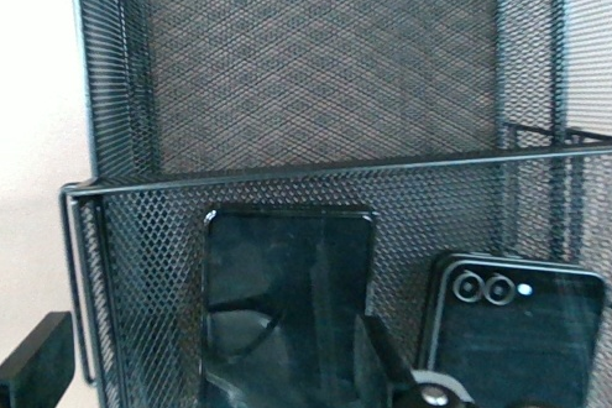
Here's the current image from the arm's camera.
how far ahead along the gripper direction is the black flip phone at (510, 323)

Roughly 1.4 in.

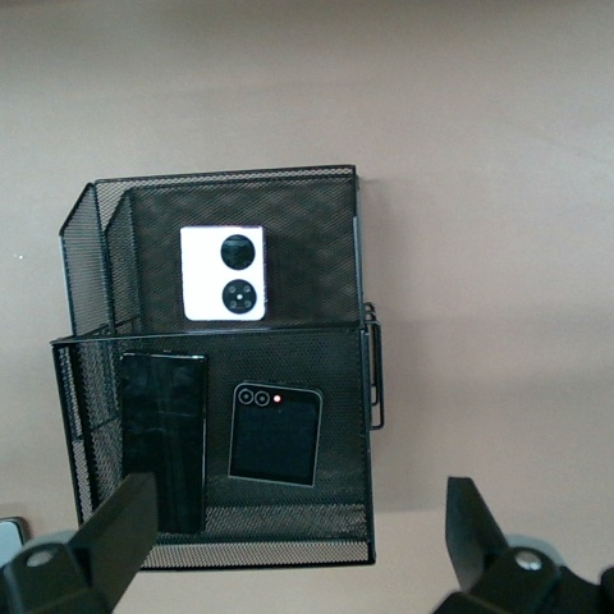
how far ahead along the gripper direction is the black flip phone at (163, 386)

Roughly 9.6 in.

